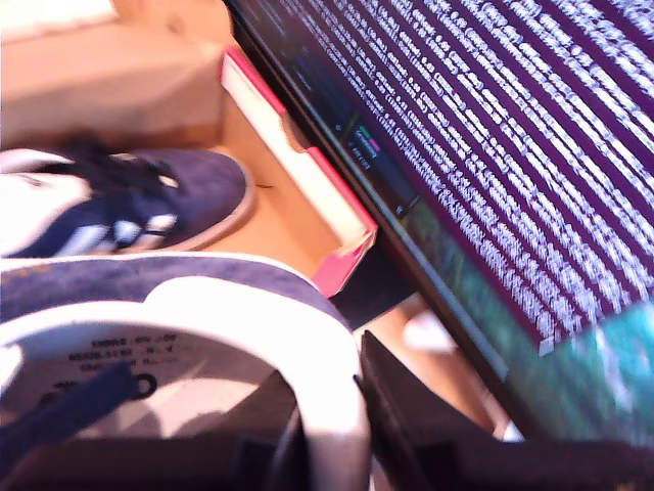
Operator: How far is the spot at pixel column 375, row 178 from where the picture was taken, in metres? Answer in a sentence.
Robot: The range from the camera to the spot at pixel column 375, row 178 is 0.328 metres.
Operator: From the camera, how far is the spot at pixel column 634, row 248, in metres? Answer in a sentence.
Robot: In camera coordinates, the spot at pixel column 634, row 248 has a depth of 0.222 metres.
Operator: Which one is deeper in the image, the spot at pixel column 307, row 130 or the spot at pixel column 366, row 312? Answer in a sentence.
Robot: Of the spot at pixel column 366, row 312 and the spot at pixel column 307, row 130, the more remote from the camera is the spot at pixel column 366, row 312.
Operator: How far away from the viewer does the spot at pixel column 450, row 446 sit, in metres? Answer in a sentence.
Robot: The camera sees the spot at pixel column 450, row 446 at a depth of 0.061 metres.
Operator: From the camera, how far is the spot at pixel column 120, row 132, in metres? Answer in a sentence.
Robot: The depth of the spot at pixel column 120, row 132 is 0.380 metres.
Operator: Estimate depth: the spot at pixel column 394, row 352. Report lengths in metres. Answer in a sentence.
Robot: Looking through the camera, the spot at pixel column 394, row 352 is about 0.434 metres away.
